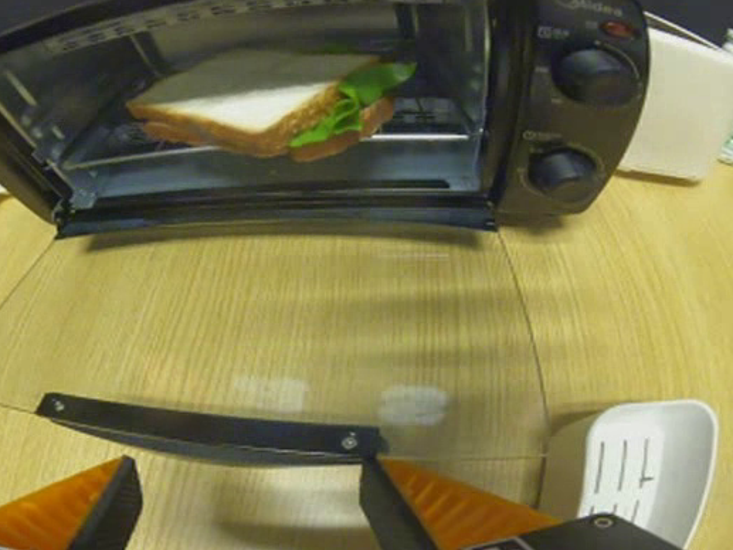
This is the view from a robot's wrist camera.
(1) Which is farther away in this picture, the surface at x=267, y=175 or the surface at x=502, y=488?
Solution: the surface at x=267, y=175
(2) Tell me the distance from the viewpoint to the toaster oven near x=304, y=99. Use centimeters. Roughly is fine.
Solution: 20cm
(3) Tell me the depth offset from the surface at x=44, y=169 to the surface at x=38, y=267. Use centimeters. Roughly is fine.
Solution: 5cm
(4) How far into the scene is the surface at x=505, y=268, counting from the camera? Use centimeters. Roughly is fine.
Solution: 26cm
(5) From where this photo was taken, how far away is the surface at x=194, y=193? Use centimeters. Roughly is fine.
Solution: 27cm
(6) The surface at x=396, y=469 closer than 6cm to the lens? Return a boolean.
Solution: false
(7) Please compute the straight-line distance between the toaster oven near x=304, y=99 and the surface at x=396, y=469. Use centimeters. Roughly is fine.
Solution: 18cm
